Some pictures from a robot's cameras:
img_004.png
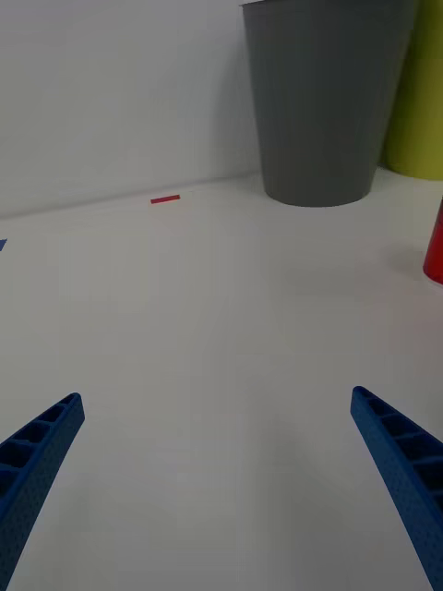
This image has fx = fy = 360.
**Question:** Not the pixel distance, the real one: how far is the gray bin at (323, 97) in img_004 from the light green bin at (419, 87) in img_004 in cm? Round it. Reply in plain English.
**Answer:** The estimated distance from the light green bin at (419, 87) in img_004 to the gray bin at (323, 97) in img_004 is 17 centimeters.

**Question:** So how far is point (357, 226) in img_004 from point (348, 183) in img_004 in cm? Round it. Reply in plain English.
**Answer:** Taking depth into account, point (357, 226) in img_004 and point (348, 183) in img_004 are 7 centimeters apart.

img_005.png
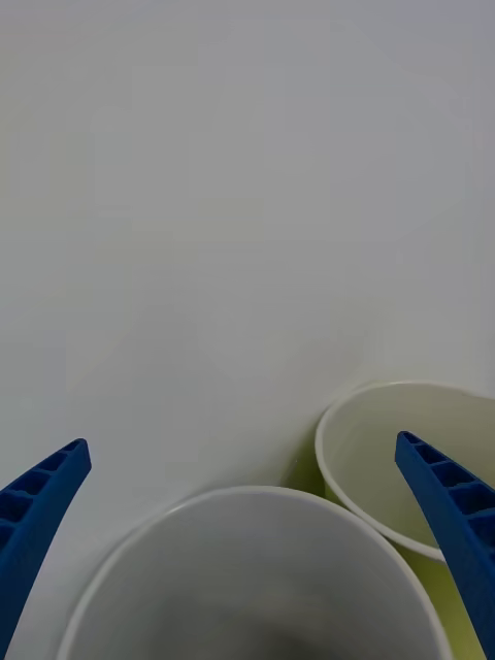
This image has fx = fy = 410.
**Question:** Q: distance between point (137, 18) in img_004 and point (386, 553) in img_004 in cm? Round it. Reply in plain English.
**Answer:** Between point (137, 18) in img_004 and point (386, 553) in img_004, the distance is 59 centimeters.

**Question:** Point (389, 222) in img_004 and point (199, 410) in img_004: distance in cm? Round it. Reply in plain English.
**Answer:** The segment joining point (389, 222) in img_004 and point (199, 410) in img_004 has a length of 33 centimeters.

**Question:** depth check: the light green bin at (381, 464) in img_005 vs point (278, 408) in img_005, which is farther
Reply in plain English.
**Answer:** Seen from the camera, of the light green bin at (381, 464) in img_005 and point (278, 408) in img_005 the further one is the light green bin at (381, 464) in img_005.

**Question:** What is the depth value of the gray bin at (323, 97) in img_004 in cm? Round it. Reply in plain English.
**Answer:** The gray bin at (323, 97) in img_004 has a depth from the camera of 40 centimeters.

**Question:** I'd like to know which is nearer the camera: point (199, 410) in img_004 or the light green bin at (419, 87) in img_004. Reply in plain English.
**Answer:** In the comparison between point (199, 410) in img_004 and the light green bin at (419, 87) in img_004, the closer to the camera is point (199, 410) in img_004.

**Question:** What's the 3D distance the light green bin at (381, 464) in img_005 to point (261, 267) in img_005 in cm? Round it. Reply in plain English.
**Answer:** From the light green bin at (381, 464) in img_005 to point (261, 267) in img_005 it is 27 centimeters.

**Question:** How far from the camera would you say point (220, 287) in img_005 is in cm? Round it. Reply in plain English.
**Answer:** Along the camera's viewing axis, point (220, 287) in img_005 is 28 centimeters out.

